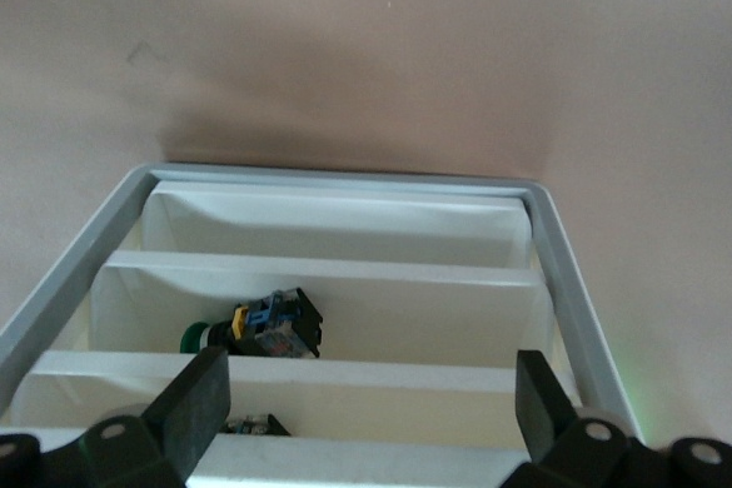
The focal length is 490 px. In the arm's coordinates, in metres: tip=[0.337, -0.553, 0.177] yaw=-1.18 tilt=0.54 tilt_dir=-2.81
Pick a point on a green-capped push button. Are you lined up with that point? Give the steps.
Green-capped push button: at (257, 325)
Where the gripper would land: (395, 121)
Offset right in the picture ≈ -0.077 m
Offset up in the picture ≈ -0.075 m
Picture right, in the arm's axes = (cos(yaw), sin(yaw)) = (cos(-1.18), sin(-1.18)) = (0.381, -0.925)
Picture up, in the arm's axes = (-sin(yaw), cos(yaw)) = (0.925, 0.381)
Move = offset right × picture right + offset up × picture up = -0.077 × (0.381, -0.925) + (-0.075) × (0.925, 0.381) = (-0.099, 0.043) m
Goal = tip + move = (0.337, -0.553) + (-0.099, 0.043) = (0.238, -0.510) m
Length of the move = √((-0.099)² + 0.043²) = 0.108 m
Lined up (within 0.02 m)? 0.108 ≥ 0.02, so no
